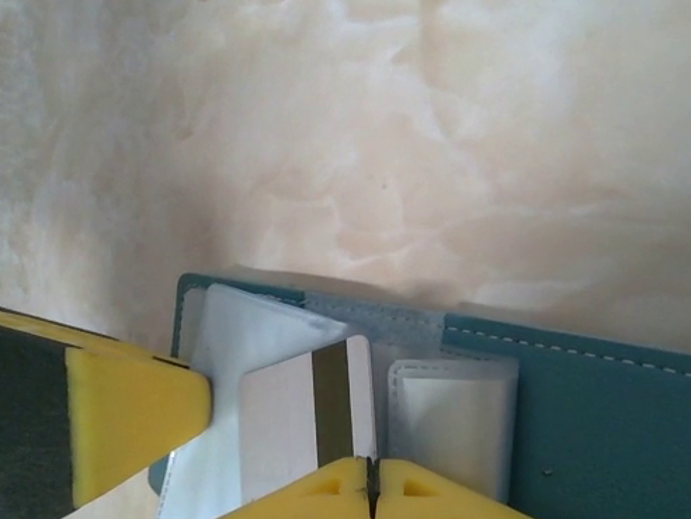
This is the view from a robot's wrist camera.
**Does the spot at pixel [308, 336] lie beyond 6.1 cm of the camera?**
Yep

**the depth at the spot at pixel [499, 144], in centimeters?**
Roughly 10.2 cm.

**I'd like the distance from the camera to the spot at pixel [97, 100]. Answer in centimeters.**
24.6 cm.

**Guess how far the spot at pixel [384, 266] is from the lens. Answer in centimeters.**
Depth: 12.1 cm.

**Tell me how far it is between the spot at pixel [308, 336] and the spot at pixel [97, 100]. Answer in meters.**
Looks like 0.179 m.

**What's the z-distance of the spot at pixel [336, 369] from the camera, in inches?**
I'd estimate 4.3 in.

